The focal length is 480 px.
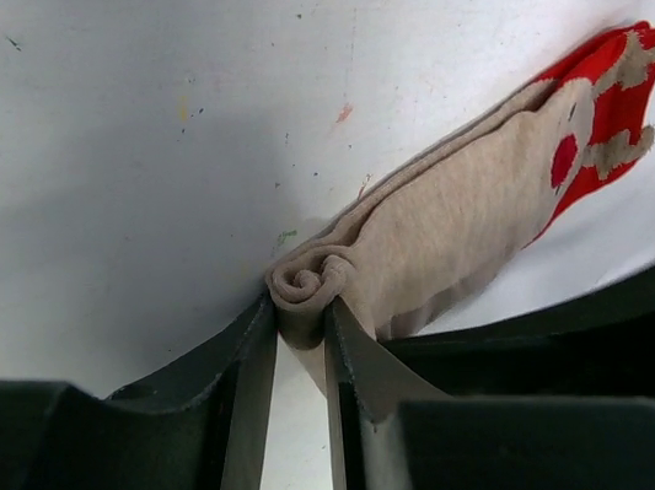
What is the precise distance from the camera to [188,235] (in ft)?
0.394

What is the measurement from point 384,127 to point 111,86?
7.9cm

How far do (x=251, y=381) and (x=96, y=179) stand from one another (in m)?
0.053

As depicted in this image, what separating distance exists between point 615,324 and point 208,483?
0.138 m

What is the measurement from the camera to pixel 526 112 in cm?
17.8

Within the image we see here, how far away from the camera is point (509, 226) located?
0.641 ft

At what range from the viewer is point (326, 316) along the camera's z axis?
0.134 meters

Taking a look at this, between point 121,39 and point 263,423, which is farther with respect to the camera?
point 263,423

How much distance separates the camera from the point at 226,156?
11.6 centimetres

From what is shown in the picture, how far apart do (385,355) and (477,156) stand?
3.95 inches

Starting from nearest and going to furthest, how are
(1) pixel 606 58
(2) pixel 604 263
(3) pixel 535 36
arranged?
(3) pixel 535 36 → (1) pixel 606 58 → (2) pixel 604 263

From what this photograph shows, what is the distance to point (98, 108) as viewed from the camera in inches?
3.66

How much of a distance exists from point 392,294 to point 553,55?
0.112 meters

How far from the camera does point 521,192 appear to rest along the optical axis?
0.187 metres

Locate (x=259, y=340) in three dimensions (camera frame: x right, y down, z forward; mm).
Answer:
(-14, 20, 102)

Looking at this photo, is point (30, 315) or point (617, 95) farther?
point (617, 95)

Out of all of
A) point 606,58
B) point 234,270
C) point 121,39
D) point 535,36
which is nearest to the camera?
point 121,39

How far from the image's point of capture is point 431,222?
16.8 cm

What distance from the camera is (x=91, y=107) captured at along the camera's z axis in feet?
0.302

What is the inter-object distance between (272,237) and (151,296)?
0.120 feet

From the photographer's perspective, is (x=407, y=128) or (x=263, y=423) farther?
(x=407, y=128)

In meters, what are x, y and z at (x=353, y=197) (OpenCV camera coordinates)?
(0.008, -0.015, 0.151)

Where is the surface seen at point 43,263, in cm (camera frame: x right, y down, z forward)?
(-6.1, 0.4, 10.1)
